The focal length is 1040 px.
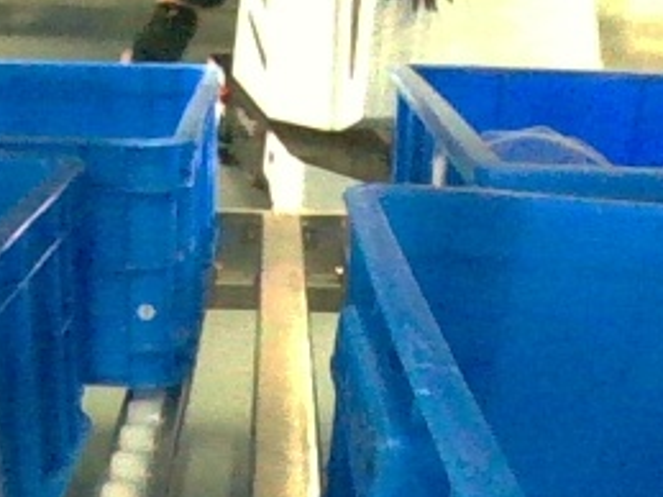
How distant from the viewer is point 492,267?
19.14 inches

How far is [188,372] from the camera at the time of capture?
720 millimetres

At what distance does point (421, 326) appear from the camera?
30.6cm

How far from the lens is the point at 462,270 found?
19.07 inches

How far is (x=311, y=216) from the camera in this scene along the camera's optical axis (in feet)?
3.431

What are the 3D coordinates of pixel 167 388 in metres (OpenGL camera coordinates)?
(-0.109, -0.093, -0.687)

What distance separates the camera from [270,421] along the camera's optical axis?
1.938 ft

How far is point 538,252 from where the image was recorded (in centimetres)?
48.7

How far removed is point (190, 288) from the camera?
0.692m

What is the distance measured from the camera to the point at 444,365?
0.912 ft

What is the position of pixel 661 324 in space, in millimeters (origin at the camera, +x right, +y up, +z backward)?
(156, -37, -501)
